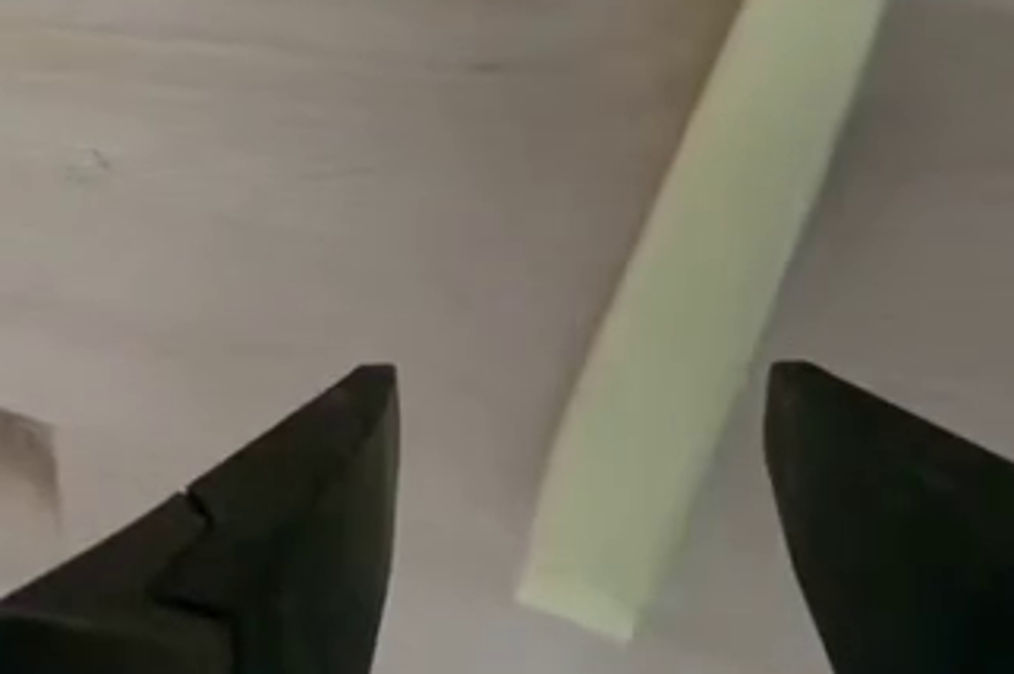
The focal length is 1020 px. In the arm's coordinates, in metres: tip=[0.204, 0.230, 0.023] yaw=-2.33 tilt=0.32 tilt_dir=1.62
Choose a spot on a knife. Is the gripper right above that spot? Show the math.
Knife: at (732, 225)
Going straight down, the gripper lands at: (605, 286)
Gap right in the picture ≈ 0.013 m
Gap up in the picture ≈ 0.014 m
Picture right, in the arm's axes = (cos(yaw), sin(yaw)) = (cos(-2.33), sin(-2.33)) = (-0.688, -0.725)
Picture up, in the arm's axes = (-sin(yaw), cos(yaw)) = (0.725, -0.688)
Move = gap right × picture right + gap up × picture up = 0.013 × (-0.688, -0.725) + 0.014 × (0.725, -0.688) = (0.001, -0.019) m
New position = tip + move = (0.204, 0.230) + (0.001, -0.019) = (0.205, 0.211) m
Distance to move = √(0.001² + (-0.019)²) = 0.019 m
Lined up (within 0.02 m)? 0.019 < 0.02, so yes
